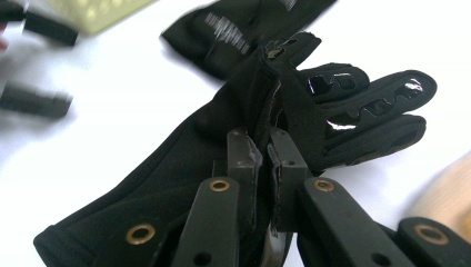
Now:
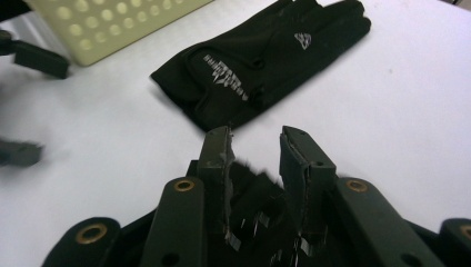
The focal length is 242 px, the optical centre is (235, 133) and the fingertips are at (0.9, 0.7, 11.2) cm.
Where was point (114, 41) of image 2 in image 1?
[114, 12]
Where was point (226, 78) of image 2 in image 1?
[226, 36]
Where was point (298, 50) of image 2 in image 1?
[284, 10]
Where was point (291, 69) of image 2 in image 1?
[282, 24]
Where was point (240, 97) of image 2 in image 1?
[239, 51]
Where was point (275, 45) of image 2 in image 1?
[265, 7]
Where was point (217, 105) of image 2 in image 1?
[222, 55]
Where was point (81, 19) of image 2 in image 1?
out of view
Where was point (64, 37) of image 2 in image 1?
[73, 7]
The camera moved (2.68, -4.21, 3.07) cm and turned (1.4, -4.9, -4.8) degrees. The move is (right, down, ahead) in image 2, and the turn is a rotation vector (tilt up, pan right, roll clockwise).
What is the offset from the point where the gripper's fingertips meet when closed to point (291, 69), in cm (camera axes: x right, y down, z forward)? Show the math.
Match in image 1: (282, 24)
Lens distortion: small
Without the rotation = (282, 24) rotated by (-1.4, 4.9, 4.8) degrees = (312, 34)
Shift in y = 34 - 69 = -35 px
Pixels from centre = 34 - 133 = -99 px
Depth = (focal length * move down - pixels from centre * move ahead) / shift = (242 * (-4.21) - (-99) * 3.07) / (-35) = (-1018.82 - (-303.93)) / (-35) = -714.89 / (-35) = 20.4 cm
Right of the camera = (x - centre x) * depth / focal length = (291 - 235) * 20.4 / 242 = 4.7 cm
Down from the camera = (y - centre y) * depth / focal length = (69 - 133) * 20.4 / 242 = -5.4 cm
Offset = (right, down, depth) - fingertips = (4.7, -5.4, 20.4) - (0.9, 0.7, 11.2) = (3.8, -6.1, 9.2) cm
If I closed now, would that point be between the fingertips? no
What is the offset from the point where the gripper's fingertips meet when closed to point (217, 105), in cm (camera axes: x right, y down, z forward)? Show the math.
Match in image 1: (222, 55)
Lens distortion: small
Without the rotation = (222, 55) rotated by (-1.4, 4.9, 4.8) degrees = (249, 62)
Shift in y = 62 - 105 = -43 px
Pixels from centre = 62 - 133 = -71 px
Depth = (focal length * move down - pixels from centre * move ahead) / shift = (242 * (-4.21) - (-71) * 3.07) / (-43) = (-1018.82 - (-217.97)) / (-43) = -800.85 / (-43) = 18.6 cm
Right of the camera = (x - centre x) * depth / focal length = (217 - 235) * 18.6 / 242 = -1.4 cm
Down from the camera = (y - centre y) * depth / focal length = (105 - 133) * 18.6 / 242 = -2.2 cm
Offset = (right, down, depth) - fingertips = (-1.4, -2.2, 18.6) - (0.9, 0.7, 11.2) = (-2.3, -2.9, 7.4) cm
If I closed now, would that point be between the fingertips? no
